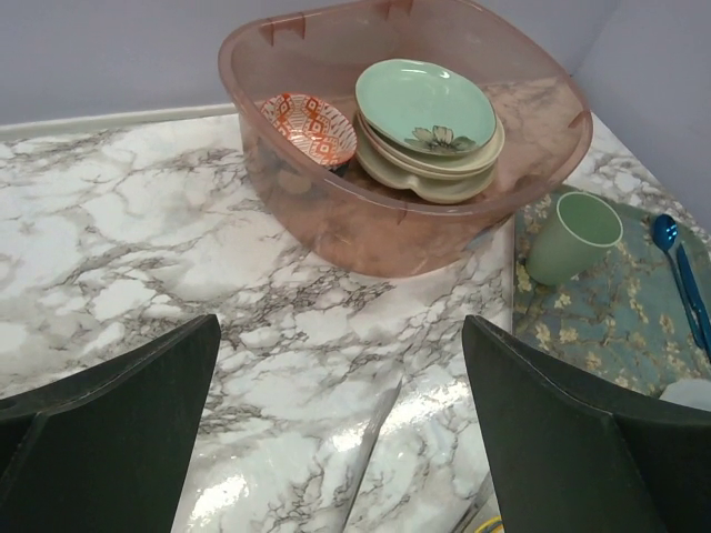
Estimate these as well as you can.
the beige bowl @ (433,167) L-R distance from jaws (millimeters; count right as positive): 100
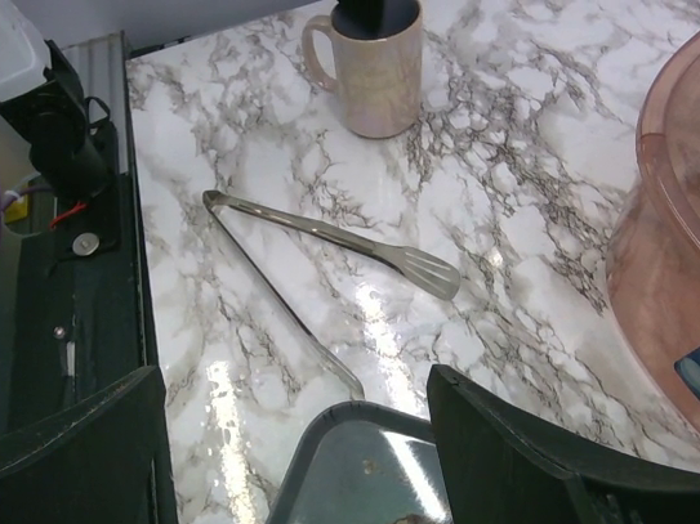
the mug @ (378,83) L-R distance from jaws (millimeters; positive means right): 71
